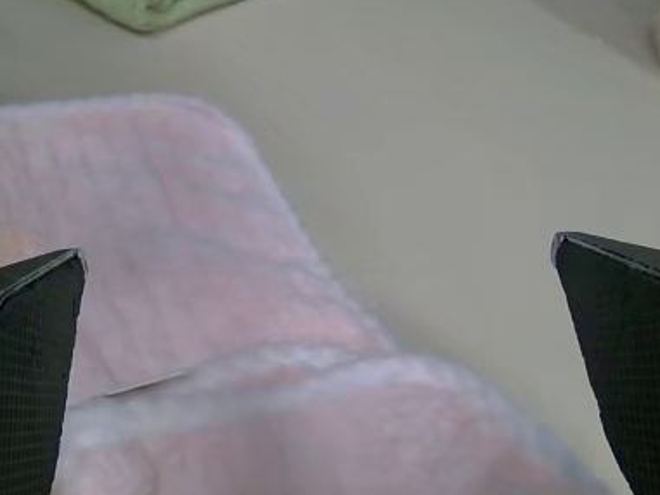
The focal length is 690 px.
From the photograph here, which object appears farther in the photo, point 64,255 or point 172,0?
point 172,0

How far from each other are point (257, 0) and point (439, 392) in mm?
329

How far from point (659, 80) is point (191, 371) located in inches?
16.85

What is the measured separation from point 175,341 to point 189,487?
0.187ft

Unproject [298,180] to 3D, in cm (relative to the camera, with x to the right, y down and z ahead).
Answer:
(-1.5, -3.1, 31.3)

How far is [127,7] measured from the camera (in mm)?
377

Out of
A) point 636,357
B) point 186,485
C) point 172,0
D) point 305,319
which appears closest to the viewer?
point 636,357

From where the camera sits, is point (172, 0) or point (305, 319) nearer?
point (305, 319)

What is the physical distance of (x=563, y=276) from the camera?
106 mm

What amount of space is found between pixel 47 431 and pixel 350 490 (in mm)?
128

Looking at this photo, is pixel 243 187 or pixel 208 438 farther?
pixel 243 187

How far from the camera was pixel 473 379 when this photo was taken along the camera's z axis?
0.23m

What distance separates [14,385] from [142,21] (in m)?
0.35

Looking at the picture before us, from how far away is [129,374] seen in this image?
214 mm

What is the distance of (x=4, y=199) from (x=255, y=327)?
0.12 meters

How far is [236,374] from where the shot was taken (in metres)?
0.22

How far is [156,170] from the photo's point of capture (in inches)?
11.63

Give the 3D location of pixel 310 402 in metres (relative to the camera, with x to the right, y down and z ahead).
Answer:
(-0.006, 0.047, 0.211)

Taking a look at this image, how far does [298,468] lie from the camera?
0.643 ft

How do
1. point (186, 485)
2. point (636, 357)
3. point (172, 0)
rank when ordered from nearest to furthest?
point (636, 357), point (186, 485), point (172, 0)

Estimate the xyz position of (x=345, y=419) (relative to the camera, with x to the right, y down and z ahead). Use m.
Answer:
(0.004, 0.051, 0.208)

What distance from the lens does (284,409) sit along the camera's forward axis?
0.21 m

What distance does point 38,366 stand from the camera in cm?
7.9
